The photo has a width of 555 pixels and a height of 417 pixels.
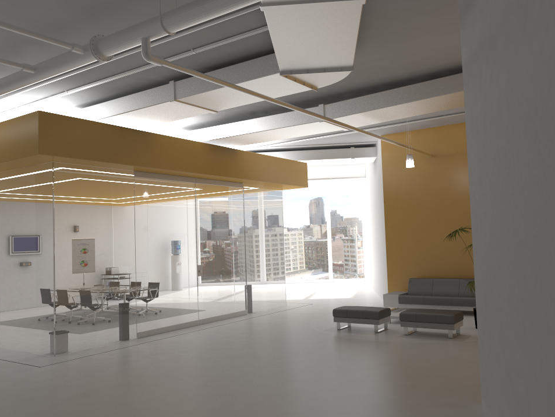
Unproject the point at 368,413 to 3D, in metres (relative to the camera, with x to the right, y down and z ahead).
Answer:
(0.94, 2.10, 5.28)

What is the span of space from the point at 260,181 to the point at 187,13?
7.94 meters

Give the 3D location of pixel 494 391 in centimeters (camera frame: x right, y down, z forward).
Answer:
(211, 177, 497)

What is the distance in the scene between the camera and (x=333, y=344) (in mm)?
8758

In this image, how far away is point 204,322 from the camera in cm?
1163

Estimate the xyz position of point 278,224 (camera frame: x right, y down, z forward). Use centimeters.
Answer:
(3, 45, 1423)

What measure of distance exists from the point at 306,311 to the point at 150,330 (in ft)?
13.7

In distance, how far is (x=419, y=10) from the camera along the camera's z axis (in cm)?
621

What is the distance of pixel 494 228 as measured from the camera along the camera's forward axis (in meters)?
4.79

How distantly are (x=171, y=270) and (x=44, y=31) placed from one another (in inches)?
225

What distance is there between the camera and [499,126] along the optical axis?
14.9 ft

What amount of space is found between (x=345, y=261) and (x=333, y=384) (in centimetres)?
1537

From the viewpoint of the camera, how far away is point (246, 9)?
19.6 ft

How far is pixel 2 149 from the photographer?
8.83 m

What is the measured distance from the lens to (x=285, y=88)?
790 cm

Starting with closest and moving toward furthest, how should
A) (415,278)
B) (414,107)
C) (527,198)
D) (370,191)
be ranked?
(527,198) < (414,107) < (415,278) < (370,191)

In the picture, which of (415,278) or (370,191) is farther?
(370,191)

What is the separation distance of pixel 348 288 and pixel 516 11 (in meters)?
15.0

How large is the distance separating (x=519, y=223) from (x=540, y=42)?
140 cm

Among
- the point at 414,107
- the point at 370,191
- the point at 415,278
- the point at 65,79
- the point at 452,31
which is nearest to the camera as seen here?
the point at 452,31

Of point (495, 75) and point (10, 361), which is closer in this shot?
point (495, 75)

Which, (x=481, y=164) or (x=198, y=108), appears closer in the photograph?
(x=481, y=164)

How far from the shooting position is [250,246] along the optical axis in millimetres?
13166
